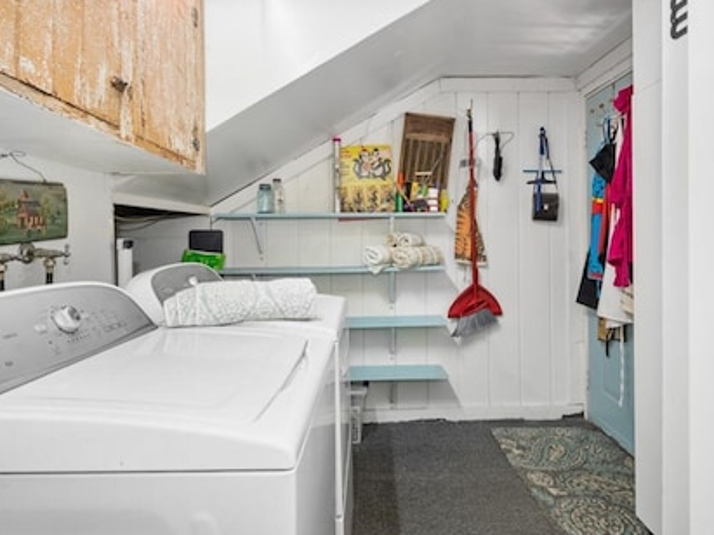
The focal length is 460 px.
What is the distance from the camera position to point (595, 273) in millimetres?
2695

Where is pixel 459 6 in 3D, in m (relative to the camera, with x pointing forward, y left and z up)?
(1.92, -0.46, 1.18)

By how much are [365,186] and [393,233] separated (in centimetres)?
35

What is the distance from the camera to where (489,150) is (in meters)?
2.99

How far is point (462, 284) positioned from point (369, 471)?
1304 mm

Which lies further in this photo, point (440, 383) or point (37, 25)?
point (440, 383)

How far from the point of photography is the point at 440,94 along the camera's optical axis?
9.74ft

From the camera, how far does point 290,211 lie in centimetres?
301

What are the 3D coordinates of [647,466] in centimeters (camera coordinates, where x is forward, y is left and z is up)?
(174, -110, -74)

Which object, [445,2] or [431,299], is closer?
[445,2]

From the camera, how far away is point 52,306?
98 cm

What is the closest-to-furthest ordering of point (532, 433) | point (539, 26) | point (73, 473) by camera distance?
point (73, 473)
point (539, 26)
point (532, 433)

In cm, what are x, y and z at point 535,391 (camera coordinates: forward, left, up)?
(313, -123, -83)

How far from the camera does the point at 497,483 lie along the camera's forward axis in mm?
2323

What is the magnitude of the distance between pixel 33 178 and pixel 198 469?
116cm

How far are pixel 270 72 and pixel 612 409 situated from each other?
2674 millimetres

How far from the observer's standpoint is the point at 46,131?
104 centimetres

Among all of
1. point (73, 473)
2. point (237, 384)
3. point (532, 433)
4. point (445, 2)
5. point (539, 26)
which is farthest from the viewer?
point (532, 433)

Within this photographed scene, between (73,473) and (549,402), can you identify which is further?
(549,402)

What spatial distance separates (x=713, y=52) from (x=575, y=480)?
2.18m

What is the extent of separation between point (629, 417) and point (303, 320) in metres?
2.18

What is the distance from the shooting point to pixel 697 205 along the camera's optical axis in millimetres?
803

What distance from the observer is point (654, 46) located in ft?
5.12
